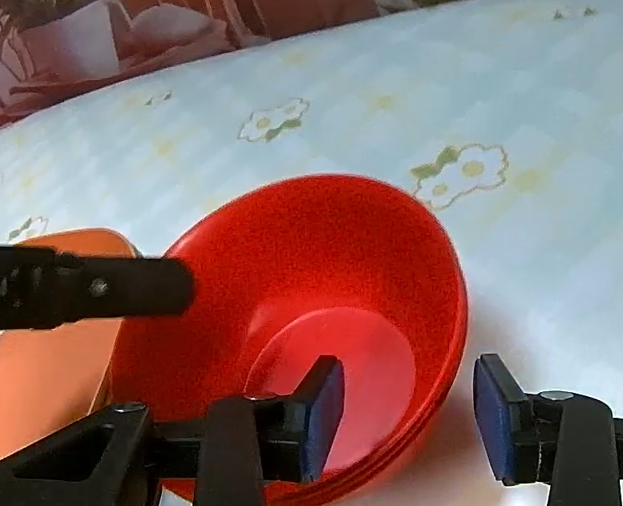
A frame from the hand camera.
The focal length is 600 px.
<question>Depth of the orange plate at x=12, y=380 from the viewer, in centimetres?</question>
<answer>25.1 cm</answer>
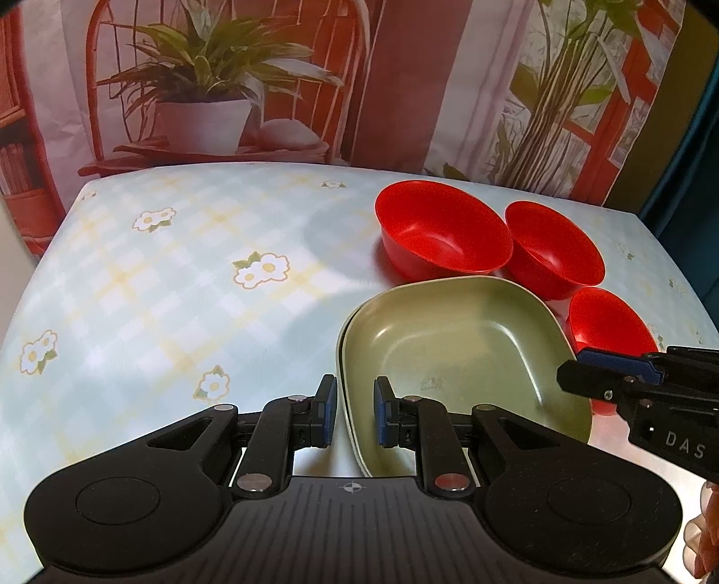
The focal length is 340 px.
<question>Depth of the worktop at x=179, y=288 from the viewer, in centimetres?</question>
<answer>23.5 cm</answer>
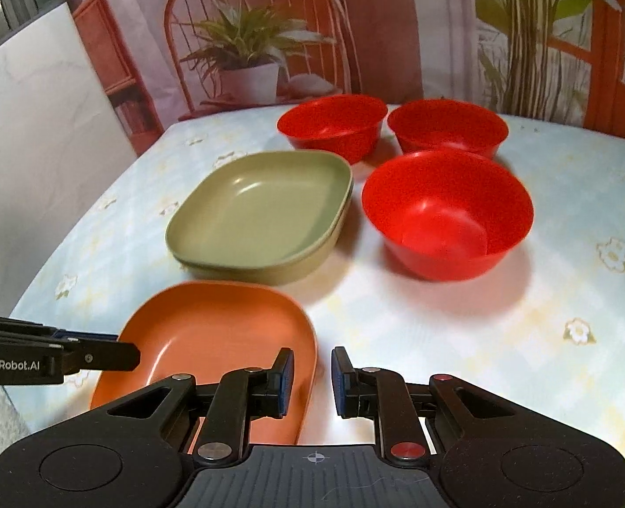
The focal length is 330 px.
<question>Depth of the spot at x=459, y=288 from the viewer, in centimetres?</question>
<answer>20.5 cm</answer>
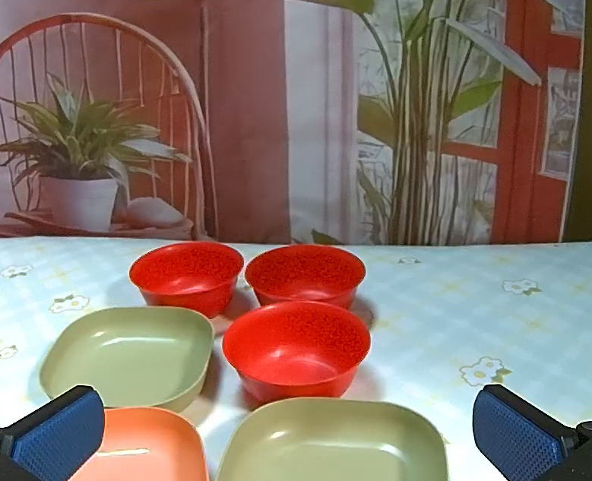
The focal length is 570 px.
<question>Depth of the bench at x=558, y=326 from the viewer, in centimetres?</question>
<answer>52.1 cm</answer>
